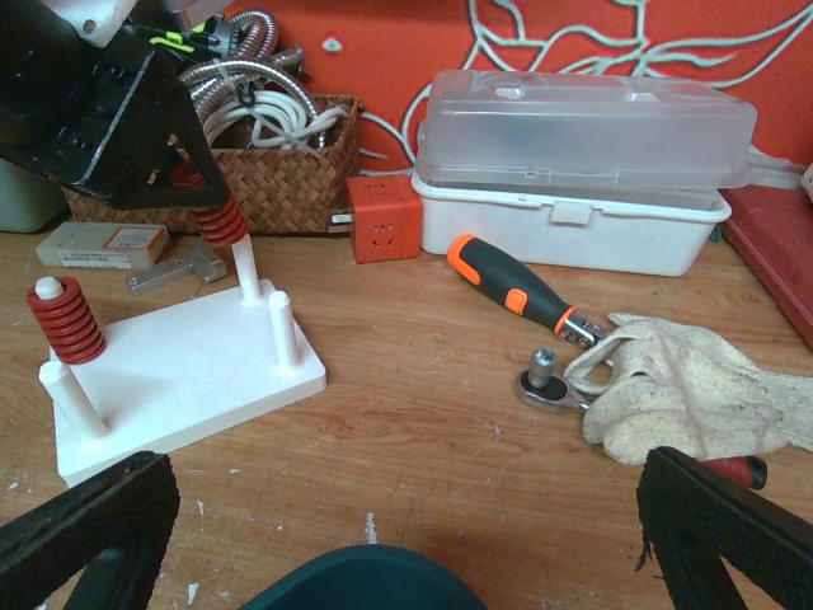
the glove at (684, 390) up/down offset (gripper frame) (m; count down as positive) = 0.113
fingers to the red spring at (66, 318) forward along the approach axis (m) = 0.195
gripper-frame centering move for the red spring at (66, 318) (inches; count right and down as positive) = -8.5, 2.9
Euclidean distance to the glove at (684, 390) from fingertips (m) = 0.273
